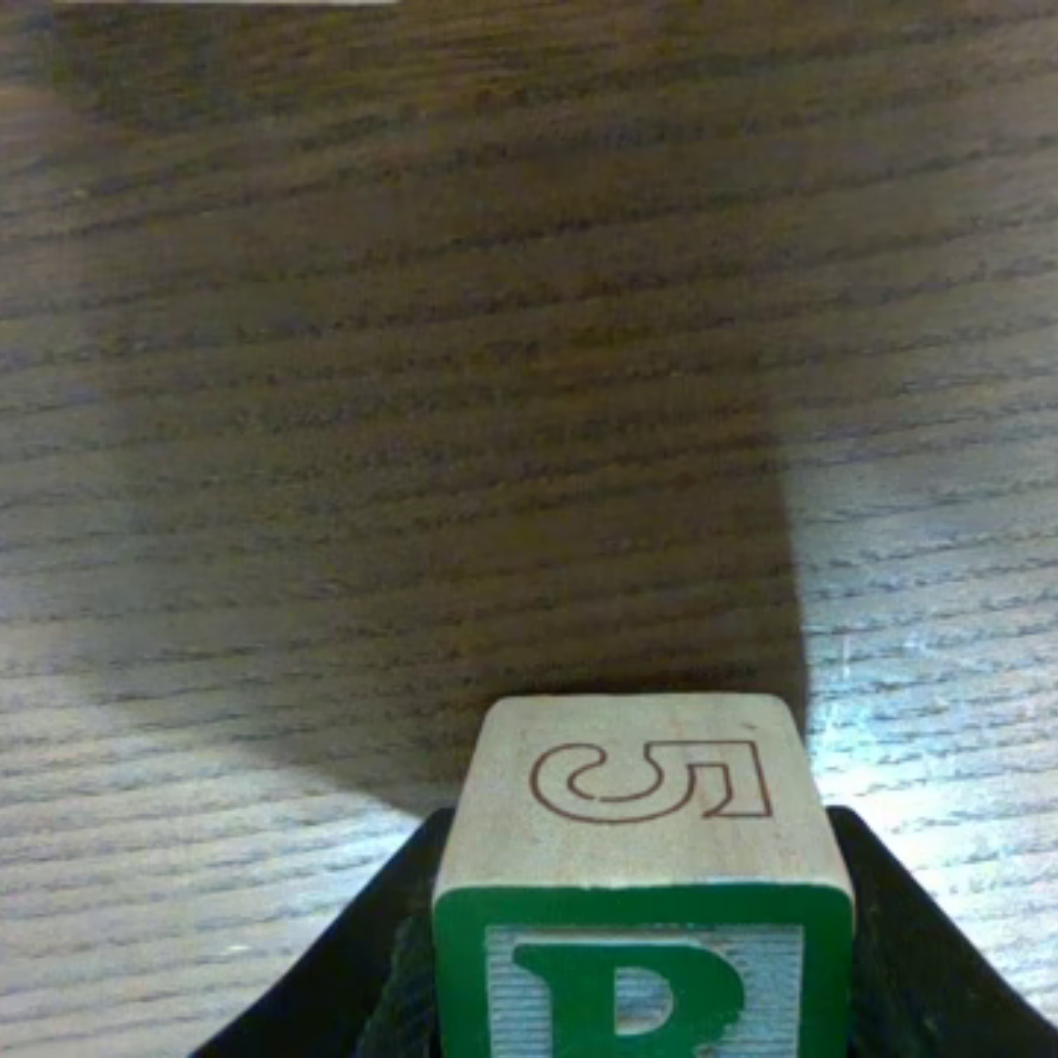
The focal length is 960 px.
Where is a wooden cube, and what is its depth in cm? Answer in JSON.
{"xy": [639, 886], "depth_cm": 6.8}
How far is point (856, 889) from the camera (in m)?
0.076
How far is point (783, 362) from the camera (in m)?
0.086
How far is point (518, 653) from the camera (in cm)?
9.5
